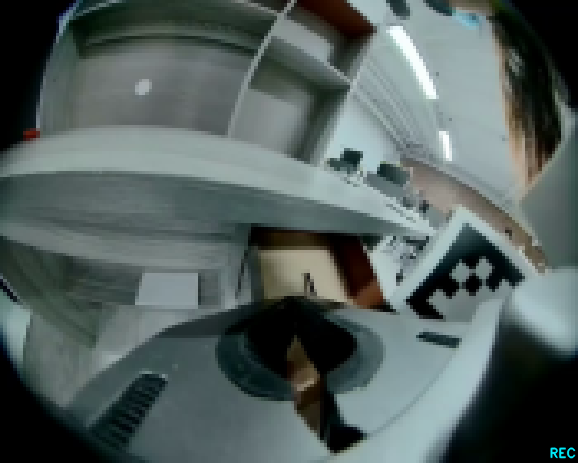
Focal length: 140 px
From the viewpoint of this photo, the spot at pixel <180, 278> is 37.8 cm away.
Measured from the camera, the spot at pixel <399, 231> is 9.7 cm away.
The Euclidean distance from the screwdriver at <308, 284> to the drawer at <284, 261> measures 4.5 cm.
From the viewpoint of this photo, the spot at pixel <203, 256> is 9.0 cm away.
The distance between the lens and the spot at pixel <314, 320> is 7.6 cm.
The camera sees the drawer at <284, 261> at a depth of 18.9 cm.
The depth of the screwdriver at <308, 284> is 18.2 cm.
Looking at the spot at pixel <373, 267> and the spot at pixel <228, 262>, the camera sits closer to the spot at pixel <228, 262>.
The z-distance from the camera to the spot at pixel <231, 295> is 13.7 cm.
